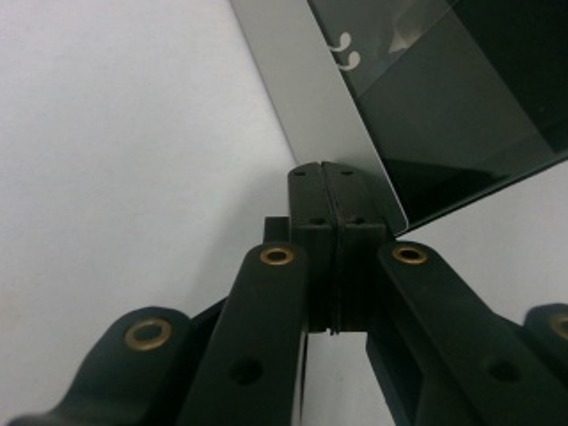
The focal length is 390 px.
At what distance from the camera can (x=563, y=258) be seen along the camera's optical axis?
0.13 metres

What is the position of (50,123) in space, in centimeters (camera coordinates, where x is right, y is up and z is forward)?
(-6.1, 2.4, 10.3)

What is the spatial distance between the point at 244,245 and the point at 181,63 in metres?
0.06

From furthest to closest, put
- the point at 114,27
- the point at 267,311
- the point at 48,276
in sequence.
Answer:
the point at 114,27, the point at 48,276, the point at 267,311

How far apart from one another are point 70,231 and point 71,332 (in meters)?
0.02

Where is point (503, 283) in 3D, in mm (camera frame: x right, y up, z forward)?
(71, -23, 122)

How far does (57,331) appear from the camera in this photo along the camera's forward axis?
0.09 metres

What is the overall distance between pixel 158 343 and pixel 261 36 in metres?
0.09

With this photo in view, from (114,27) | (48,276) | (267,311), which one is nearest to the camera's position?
(267,311)

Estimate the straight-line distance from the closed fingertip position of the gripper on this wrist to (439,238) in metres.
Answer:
0.05

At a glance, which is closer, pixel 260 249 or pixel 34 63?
pixel 260 249

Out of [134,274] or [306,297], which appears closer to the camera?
[306,297]

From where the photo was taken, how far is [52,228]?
0.311ft

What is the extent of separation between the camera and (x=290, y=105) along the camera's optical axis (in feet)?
0.35

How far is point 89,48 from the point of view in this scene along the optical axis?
0.11 metres

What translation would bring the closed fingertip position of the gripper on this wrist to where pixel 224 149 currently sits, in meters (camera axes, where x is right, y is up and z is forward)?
(-0.025, 0.014, 0.005)

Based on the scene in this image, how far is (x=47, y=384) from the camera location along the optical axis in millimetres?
84

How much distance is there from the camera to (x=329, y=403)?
97 millimetres

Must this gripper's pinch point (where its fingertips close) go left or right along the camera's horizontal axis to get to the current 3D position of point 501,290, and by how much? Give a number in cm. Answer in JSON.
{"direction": "right", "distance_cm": 6.2}

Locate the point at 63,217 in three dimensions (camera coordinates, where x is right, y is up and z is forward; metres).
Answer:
(-0.054, -0.001, 0.096)

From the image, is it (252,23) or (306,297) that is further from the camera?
(252,23)

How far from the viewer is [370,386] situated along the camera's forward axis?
101mm

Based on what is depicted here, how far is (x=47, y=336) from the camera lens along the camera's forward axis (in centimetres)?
8.7

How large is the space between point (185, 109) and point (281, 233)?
5.0 cm

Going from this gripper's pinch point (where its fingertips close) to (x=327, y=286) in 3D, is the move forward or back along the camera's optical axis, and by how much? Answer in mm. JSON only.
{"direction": "back", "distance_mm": 24}

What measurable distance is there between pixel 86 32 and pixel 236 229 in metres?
0.07

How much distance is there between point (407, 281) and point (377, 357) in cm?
2.0
